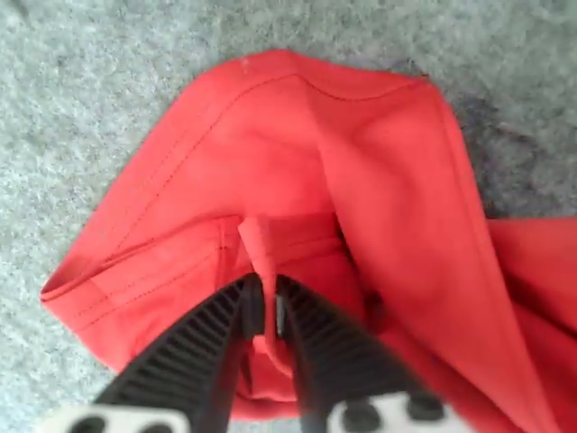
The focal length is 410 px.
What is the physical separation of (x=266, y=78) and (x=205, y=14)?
0.04m

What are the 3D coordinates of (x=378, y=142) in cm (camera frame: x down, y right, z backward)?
(-2.2, 2.7, -12.2)

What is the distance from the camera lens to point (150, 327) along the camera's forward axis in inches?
6.47

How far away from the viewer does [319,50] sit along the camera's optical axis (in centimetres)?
15.1

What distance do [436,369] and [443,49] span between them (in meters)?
0.11

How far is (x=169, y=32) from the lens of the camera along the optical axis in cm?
14.8

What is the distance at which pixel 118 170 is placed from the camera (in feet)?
0.55

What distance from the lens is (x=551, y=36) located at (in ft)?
0.49

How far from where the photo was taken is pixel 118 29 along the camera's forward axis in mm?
148

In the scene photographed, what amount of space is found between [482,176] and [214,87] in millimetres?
115

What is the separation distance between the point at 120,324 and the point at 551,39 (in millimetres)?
199

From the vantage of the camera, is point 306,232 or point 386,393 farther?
point 306,232

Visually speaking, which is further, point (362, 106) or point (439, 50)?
point (439, 50)

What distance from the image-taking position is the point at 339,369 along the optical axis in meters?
0.09

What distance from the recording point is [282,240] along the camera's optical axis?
0.15 meters

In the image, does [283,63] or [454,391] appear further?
[283,63]

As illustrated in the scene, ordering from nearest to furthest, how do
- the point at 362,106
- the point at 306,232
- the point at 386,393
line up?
the point at 386,393
the point at 362,106
the point at 306,232

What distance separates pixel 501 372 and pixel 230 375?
6.4 centimetres

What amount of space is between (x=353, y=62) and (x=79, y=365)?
0.20 meters

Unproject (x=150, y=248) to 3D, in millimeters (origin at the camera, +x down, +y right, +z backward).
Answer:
(12, -54, -161)

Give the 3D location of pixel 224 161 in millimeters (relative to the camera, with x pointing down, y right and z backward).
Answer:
(-21, -23, -151)

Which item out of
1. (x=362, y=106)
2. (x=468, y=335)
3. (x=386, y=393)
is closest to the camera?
(x=386, y=393)

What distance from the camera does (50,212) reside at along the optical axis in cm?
17.6
